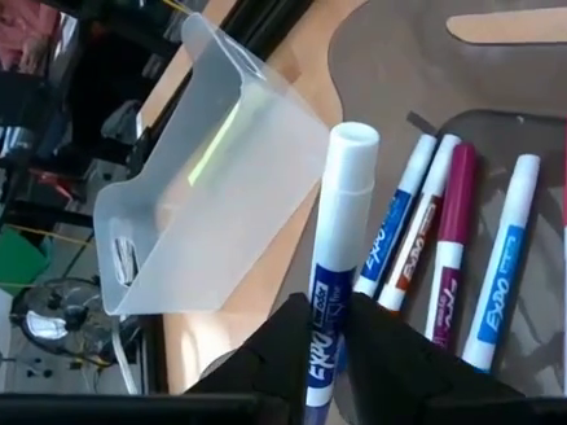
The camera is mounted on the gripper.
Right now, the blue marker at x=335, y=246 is 0.027 m from the gripper tips.
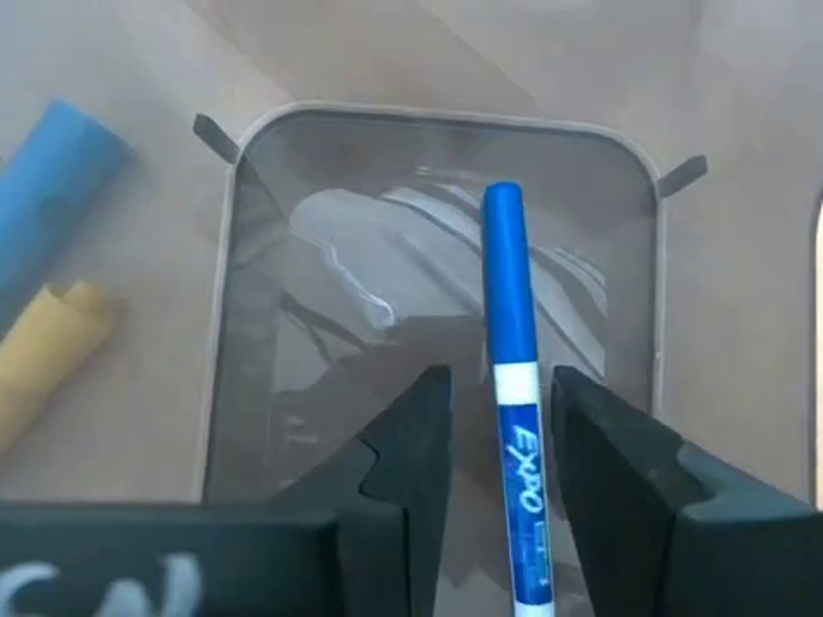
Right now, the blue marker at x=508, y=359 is 0.012 m from the gripper tips.
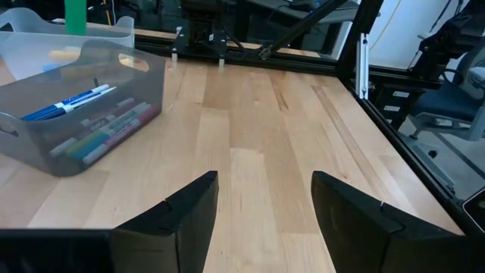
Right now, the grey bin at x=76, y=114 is 0.226 m from the gripper tips.
